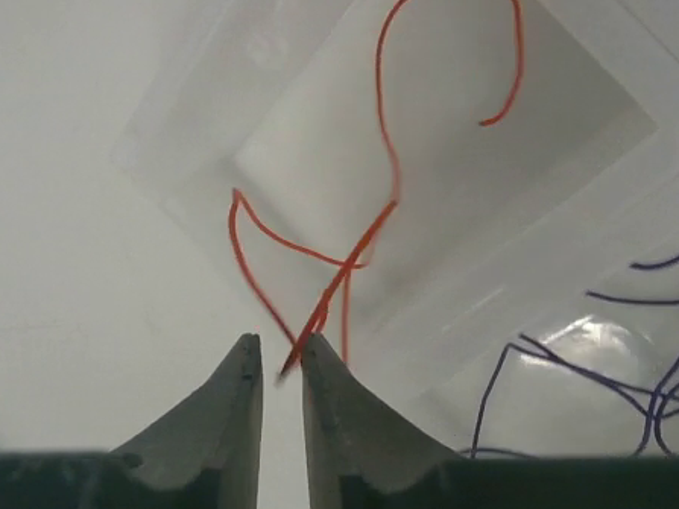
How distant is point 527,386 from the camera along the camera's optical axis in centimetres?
24.5

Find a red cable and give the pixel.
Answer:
(385,126)

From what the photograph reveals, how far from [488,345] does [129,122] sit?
202 millimetres

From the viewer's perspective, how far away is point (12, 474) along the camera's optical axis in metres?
0.031

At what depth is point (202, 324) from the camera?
32.0 centimetres

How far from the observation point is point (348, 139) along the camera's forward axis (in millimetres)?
243

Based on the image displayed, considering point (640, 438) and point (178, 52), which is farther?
point (178, 52)

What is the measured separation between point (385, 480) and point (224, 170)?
24.5 cm

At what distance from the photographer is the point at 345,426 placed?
86mm

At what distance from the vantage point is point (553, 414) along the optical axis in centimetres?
24.3

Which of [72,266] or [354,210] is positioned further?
[72,266]

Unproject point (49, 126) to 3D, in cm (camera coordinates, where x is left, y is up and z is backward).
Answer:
(16.3, 7.2, -32.2)

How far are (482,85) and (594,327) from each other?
0.315 feet

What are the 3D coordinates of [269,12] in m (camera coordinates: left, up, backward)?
(0.028, 0.096, -0.237)

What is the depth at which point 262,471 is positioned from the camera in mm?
340

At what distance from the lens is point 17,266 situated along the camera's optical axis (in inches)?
15.09

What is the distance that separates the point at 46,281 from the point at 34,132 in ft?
0.330
